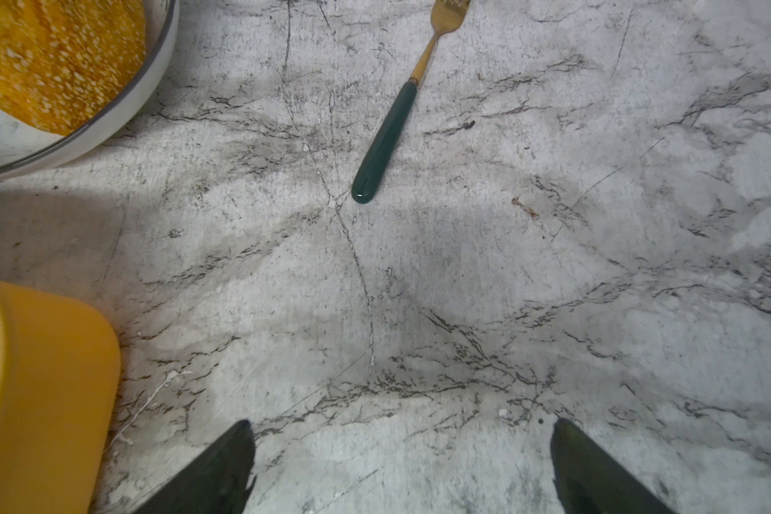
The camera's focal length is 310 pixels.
wrist camera vertical offset from the gripper's centerline to the green-handled fork at (393, 128)
Answer: 0.074 m up
In the approach direction, what's the distance between the fingertips and the green-handled fork at (393, 128)?
Answer: about 0.150 m
Compute the lateral displacement of the green-handled fork at (393, 128) from the center of the fingertips.
Answer: 0.008 m to the left
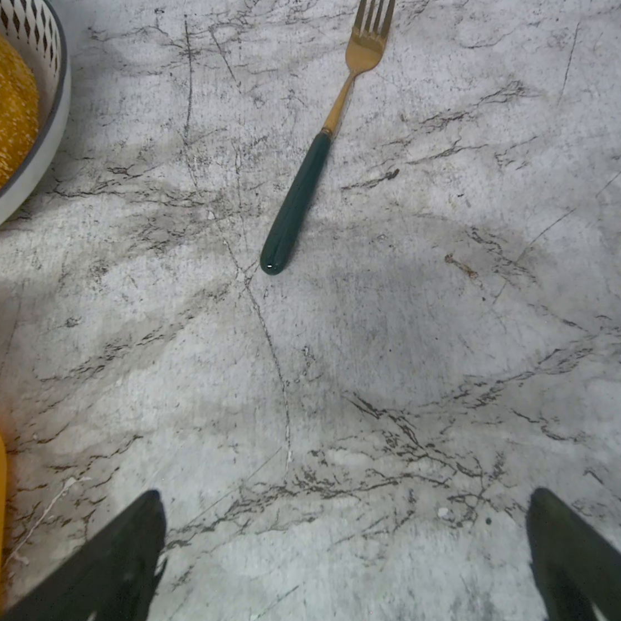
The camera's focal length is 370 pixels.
wrist camera vertical offset from the gripper's centerline to the patterned plate at (55, 109)
Answer: 0.084 m up
In the approach direction, what's the distance between the fingertips and the green-handled fork at (306, 190)?
Answer: about 0.153 m
Compute the lateral displacement of the patterned plate at (55, 109) from the center of the fingertips.
Answer: 0.161 m to the left
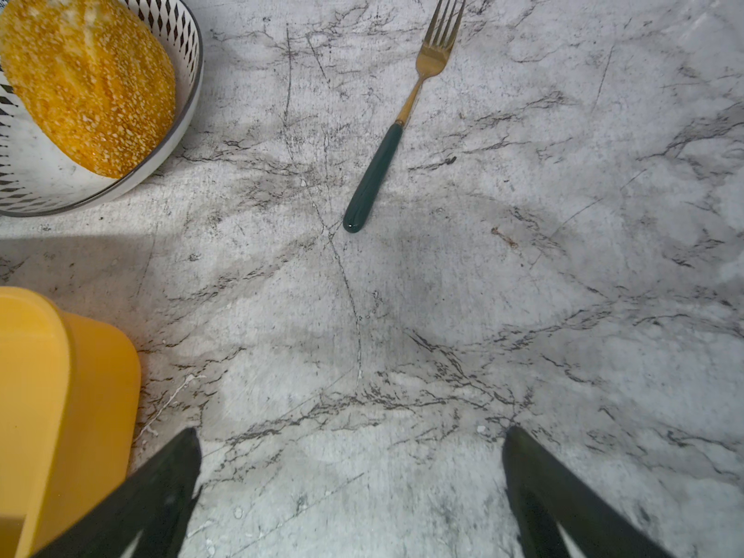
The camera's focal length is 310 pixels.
wrist camera vertical offset from the gripper's centerline to the green-handled fork at (380, 160)
Answer: 0.054 m up
In the approach direction, what's the distance between the fingertips and the green-handled fork at (380, 160)?
Answer: about 0.171 m
Compute the lateral displacement of the box at (13, 387) from the center of the fingertips.
Answer: 0.232 m to the left
